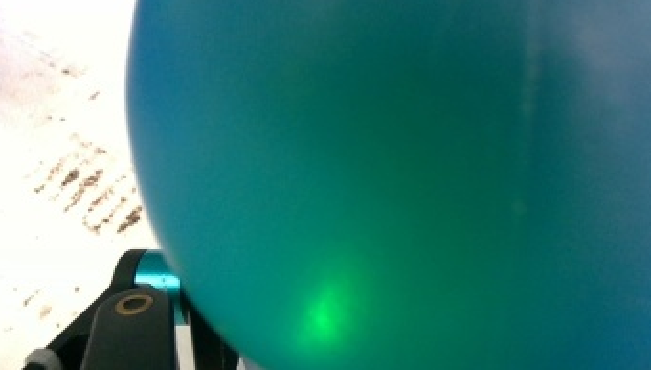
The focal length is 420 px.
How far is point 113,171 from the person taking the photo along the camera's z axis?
0.715ft

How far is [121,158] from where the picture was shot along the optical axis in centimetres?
22.3

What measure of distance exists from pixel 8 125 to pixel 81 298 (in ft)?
0.411

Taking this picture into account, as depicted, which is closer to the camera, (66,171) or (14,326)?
(14,326)

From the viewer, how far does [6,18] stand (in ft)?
0.939

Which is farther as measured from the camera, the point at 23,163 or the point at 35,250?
the point at 23,163

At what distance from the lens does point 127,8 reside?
298 mm

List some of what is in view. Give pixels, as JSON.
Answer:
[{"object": "blue bottle", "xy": [416, 183]}]

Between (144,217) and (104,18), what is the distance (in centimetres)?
17.4

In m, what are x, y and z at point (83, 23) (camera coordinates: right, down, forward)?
(-0.170, -0.113, 0.286)

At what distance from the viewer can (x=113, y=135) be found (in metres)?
0.232

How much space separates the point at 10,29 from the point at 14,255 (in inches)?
7.17

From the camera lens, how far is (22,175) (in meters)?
0.213

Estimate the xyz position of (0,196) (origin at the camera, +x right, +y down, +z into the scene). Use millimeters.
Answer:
(-168, 6, 206)

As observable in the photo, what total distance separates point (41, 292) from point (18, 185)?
0.067m

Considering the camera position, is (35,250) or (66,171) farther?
(66,171)

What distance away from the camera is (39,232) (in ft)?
0.641

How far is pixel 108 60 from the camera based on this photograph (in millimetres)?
267
